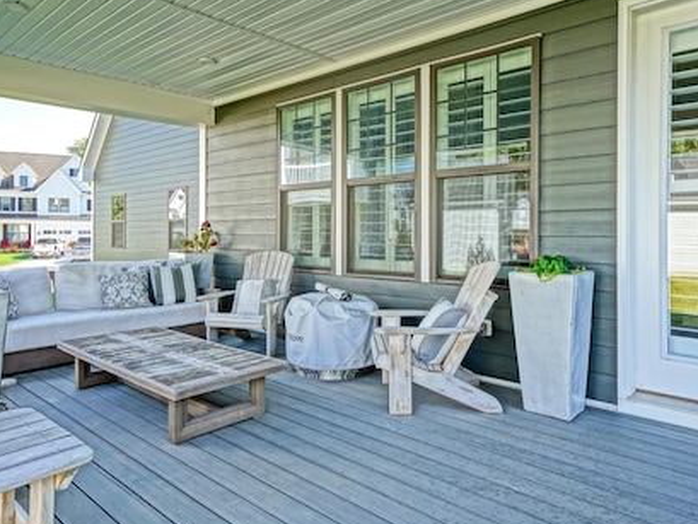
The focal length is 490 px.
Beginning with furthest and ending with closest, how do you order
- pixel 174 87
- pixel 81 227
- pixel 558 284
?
1. pixel 81 227
2. pixel 174 87
3. pixel 558 284

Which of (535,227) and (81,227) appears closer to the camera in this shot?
(535,227)

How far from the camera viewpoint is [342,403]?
3.38 meters

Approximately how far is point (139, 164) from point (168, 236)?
1.60 m

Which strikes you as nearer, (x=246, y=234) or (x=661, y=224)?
(x=661, y=224)

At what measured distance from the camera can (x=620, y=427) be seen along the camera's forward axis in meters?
2.94

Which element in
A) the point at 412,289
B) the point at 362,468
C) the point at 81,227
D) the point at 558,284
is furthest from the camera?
the point at 81,227

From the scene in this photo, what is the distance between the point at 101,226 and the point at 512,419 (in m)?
9.30

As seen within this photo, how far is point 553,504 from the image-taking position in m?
2.09

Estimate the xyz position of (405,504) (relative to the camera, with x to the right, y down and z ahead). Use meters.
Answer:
(0.24, 1.02, 2.08)

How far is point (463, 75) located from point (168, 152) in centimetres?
574

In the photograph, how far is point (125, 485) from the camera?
2259mm

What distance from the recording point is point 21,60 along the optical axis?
467cm

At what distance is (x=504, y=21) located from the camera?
3.65 m

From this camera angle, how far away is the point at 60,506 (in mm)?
2069

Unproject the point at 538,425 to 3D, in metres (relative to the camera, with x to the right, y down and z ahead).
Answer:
(1.13, 0.98, 2.97)

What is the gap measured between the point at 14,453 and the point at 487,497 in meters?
1.77

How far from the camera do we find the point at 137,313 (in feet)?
15.6

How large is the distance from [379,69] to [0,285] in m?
3.75

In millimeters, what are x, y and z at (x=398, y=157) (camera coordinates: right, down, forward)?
(441, -931, 4395)

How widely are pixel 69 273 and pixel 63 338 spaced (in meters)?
0.77

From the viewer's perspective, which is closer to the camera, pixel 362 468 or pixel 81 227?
pixel 362 468

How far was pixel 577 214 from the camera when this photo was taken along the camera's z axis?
3.35 meters
